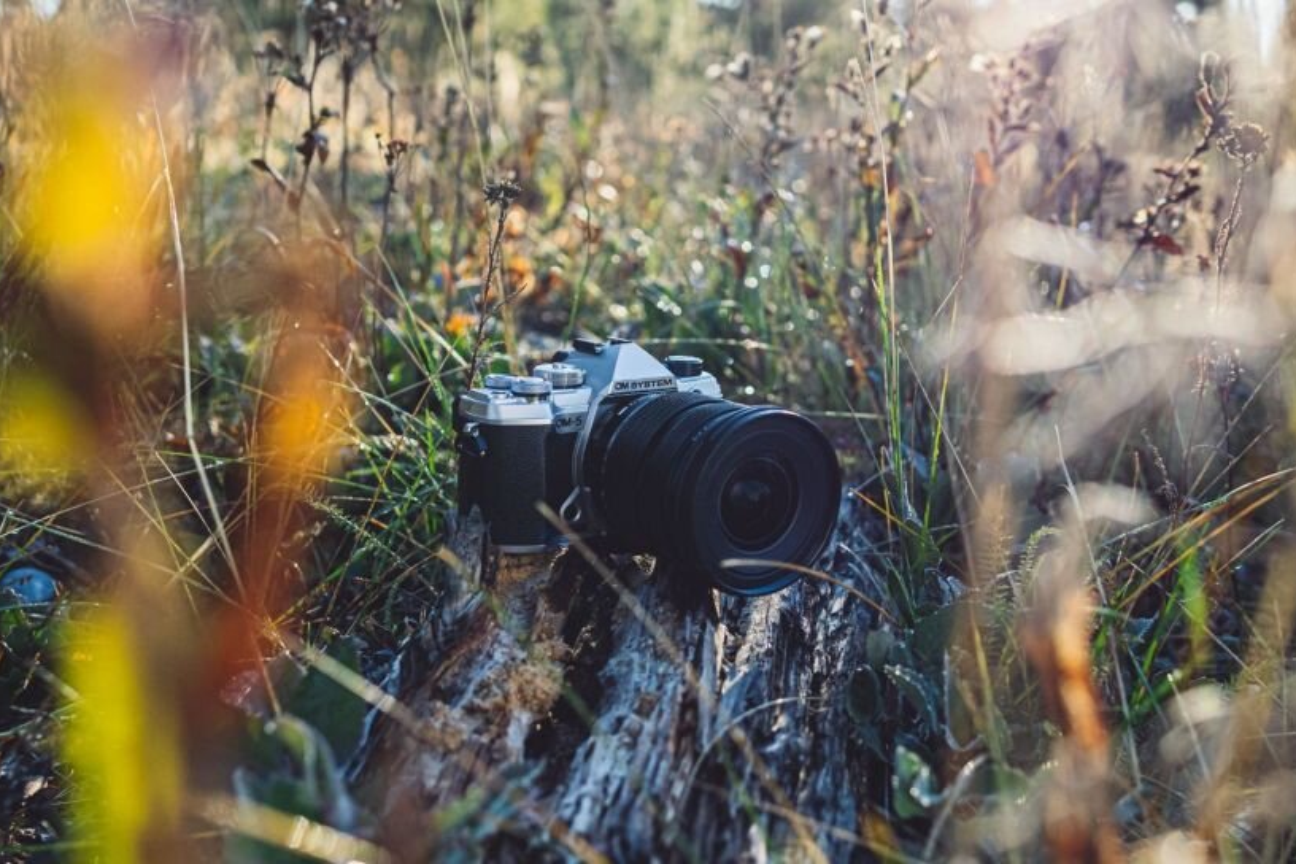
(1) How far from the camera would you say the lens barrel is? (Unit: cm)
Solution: approx. 61.0 cm
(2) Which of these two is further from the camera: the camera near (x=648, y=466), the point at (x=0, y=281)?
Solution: the point at (x=0, y=281)
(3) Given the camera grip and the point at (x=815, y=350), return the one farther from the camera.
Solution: the point at (x=815, y=350)
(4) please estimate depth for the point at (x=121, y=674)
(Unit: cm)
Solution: approx. 55.5 cm
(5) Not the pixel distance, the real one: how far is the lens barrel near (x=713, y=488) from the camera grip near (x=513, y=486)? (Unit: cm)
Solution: approx. 8.2 cm
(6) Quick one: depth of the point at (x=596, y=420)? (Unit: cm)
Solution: approx. 66.1 cm
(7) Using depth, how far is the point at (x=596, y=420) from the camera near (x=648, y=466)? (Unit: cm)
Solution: approx. 5.1 cm
